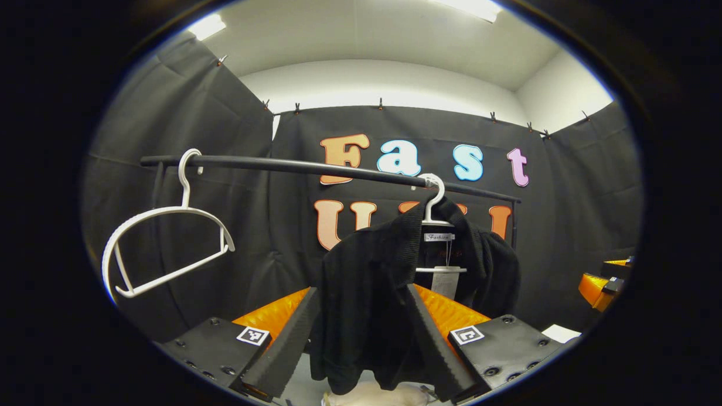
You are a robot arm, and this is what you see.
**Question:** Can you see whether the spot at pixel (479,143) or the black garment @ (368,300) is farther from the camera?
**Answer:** spot at pixel (479,143)

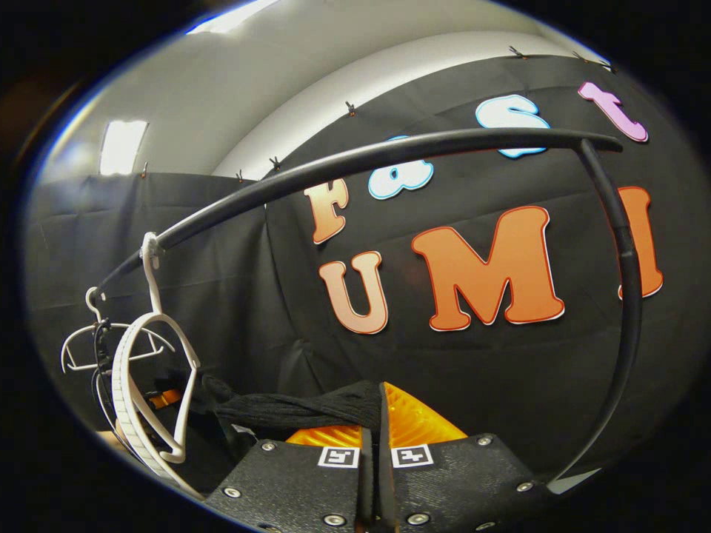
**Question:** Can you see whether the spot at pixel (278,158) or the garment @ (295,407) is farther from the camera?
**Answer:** spot at pixel (278,158)

